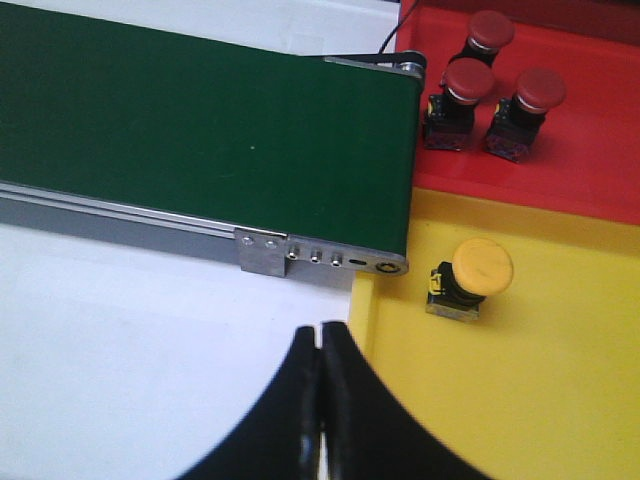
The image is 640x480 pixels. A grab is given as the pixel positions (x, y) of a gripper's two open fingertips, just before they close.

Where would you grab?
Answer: [[434, 251], [503, 313]]

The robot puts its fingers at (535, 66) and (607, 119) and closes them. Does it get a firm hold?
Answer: No

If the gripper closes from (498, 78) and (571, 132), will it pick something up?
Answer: Yes

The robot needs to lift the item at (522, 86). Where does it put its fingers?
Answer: [[492, 94], [559, 130]]

